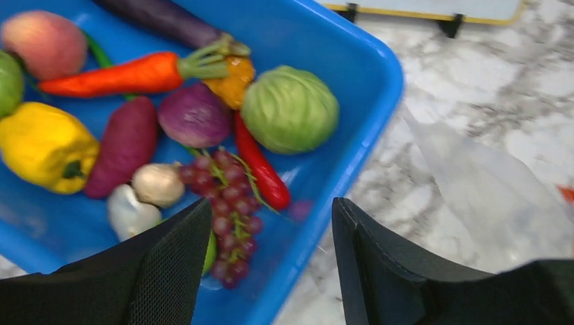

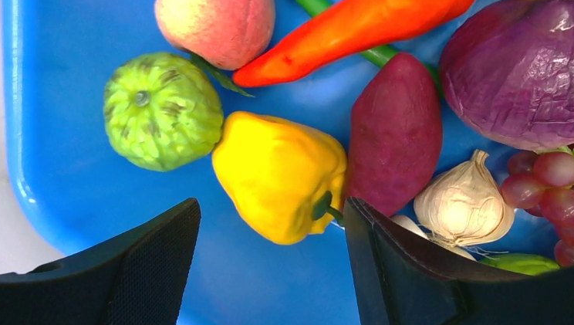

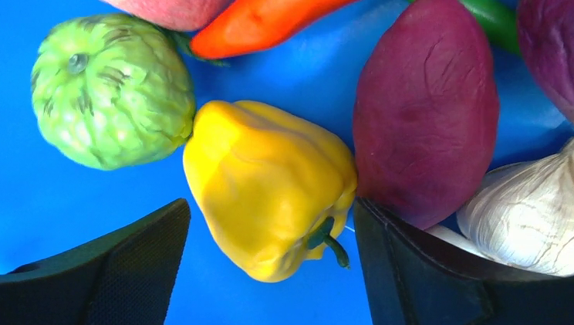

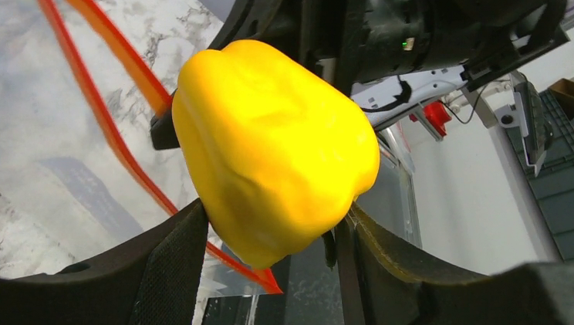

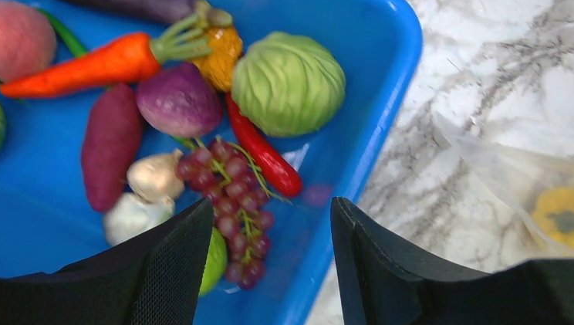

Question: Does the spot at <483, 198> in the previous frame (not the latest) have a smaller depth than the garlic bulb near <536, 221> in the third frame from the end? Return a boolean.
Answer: False

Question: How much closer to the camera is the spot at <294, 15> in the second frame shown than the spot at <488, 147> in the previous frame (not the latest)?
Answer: 86.8 inches.

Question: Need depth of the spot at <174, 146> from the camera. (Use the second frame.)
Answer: 7.6 inches.

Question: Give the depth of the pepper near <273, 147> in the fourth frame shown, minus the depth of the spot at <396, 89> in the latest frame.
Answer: -4.8 inches.

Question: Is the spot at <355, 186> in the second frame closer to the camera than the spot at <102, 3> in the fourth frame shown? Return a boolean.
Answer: True

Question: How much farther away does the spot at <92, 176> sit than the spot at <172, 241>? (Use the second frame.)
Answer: 4.1 inches.

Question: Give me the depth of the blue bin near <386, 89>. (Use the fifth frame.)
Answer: 9.1 inches.

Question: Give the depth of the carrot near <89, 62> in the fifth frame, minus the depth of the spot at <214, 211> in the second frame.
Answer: 2.3 inches.

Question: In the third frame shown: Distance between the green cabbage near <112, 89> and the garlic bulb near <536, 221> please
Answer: 6.1 inches.

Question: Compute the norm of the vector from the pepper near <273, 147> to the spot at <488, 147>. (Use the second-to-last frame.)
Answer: 108.6 inches.

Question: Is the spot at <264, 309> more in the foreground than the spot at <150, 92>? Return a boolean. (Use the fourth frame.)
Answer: False

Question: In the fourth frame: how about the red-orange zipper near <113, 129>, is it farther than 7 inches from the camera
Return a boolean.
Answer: True

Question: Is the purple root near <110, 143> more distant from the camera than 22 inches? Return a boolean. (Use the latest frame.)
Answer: False

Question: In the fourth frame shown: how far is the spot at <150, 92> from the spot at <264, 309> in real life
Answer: 14.7 inches.

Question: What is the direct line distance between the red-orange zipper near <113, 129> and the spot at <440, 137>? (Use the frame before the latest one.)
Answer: 54.0 inches.

